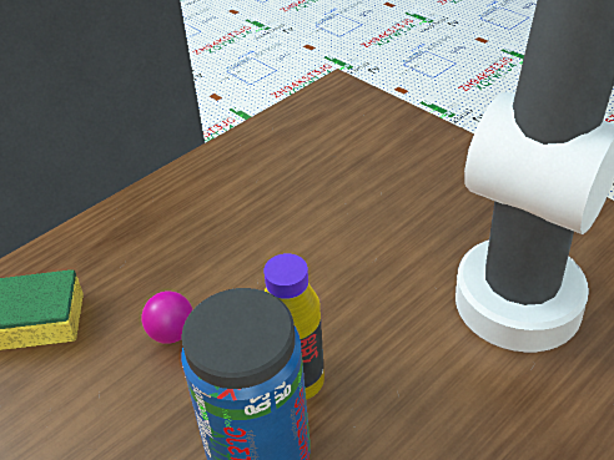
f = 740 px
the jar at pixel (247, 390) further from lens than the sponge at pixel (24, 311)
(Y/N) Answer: N
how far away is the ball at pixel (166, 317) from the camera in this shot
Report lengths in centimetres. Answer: About 60.0cm
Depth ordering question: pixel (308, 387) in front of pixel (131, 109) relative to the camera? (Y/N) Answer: Y
